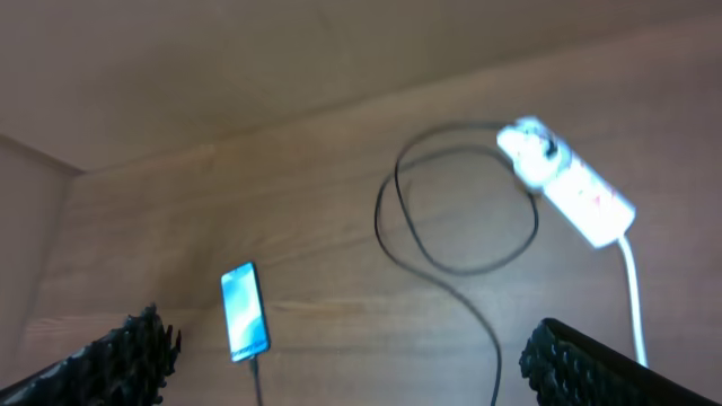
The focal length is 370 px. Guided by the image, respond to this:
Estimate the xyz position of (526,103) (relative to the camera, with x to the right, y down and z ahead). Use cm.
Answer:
(27.3, -15.9, 59.0)

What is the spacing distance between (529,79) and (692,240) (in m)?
0.321

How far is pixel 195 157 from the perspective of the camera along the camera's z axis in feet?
2.774

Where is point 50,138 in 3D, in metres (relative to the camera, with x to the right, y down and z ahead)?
(-0.722, -0.148, 0.851)

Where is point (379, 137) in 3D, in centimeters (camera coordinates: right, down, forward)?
(4.0, -11.8, 67.3)

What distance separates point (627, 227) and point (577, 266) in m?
0.082

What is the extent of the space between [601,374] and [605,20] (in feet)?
2.183

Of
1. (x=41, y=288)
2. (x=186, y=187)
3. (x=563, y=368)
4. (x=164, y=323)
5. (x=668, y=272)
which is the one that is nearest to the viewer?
(x=563, y=368)

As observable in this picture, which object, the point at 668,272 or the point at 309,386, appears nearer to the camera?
the point at 668,272

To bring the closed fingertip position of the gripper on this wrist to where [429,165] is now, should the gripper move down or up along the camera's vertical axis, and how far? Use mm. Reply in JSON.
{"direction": "up", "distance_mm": 95}

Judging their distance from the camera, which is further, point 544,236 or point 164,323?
point 164,323

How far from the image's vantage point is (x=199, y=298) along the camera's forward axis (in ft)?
2.278

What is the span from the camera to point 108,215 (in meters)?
0.891

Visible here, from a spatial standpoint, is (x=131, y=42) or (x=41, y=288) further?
(x=41, y=288)

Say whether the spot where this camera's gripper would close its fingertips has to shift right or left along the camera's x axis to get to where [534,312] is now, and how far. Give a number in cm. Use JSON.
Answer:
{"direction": "right", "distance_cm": 23.3}

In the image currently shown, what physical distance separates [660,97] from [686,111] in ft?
0.119

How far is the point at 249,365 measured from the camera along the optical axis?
1.982 ft

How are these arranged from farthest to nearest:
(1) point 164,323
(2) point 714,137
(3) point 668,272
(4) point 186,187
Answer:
(4) point 186,187
(1) point 164,323
(2) point 714,137
(3) point 668,272

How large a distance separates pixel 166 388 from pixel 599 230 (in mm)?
739

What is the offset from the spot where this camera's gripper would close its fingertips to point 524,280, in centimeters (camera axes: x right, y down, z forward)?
(22.7, 7.3, 40.4)

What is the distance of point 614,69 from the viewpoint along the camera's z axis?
0.556m

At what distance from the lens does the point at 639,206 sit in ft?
1.567

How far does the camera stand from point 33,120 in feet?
2.590

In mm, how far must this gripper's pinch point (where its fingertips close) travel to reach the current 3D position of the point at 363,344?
488

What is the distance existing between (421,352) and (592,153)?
37.6 centimetres

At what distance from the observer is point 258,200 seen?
2.385ft

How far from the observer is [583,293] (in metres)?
0.467
